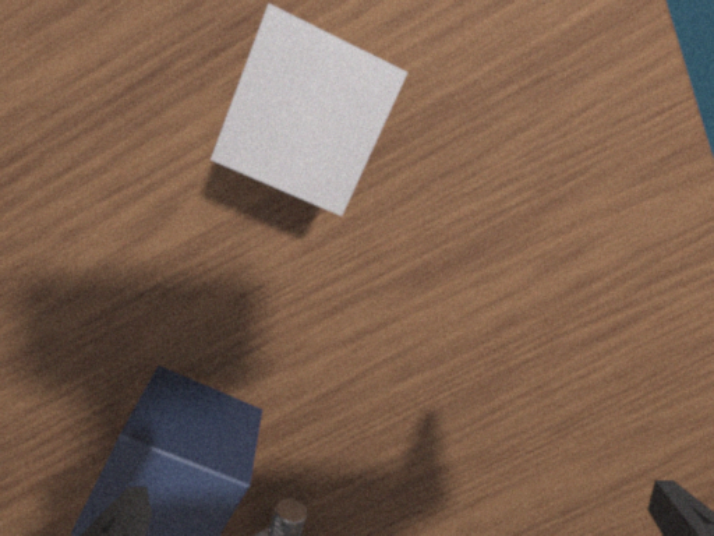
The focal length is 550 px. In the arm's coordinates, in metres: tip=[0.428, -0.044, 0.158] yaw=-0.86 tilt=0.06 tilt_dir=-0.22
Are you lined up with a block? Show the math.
Block: at (307, 112)
Going straight down, the gripper lands at: (359, 276)
Gap right in the image ~ -0.017 m
Gap up in the image ~ 0.065 m
Image right, in the arm's axes = (cos(yaw), sin(yaw)) = (cos(-0.86), sin(-0.86)) = (0.652, -0.758)
Image up, in the arm's axes = (-sin(yaw), cos(yaw)) = (0.758, 0.652)
Move = gap right * image right + gap up * image up = -0.017 * (0.652, -0.758) + 0.065 * (0.758, 0.652) = (0.038, 0.055) m
Goal = tip + move = (0.428, -0.044) + (0.038, 0.055) = (0.466, 0.011) m
Length of the move = sqrt(0.038**2 + 0.055**2) = 0.067 m
Lined up (within 0.02 m)? 0.067 >= 0.02, so no
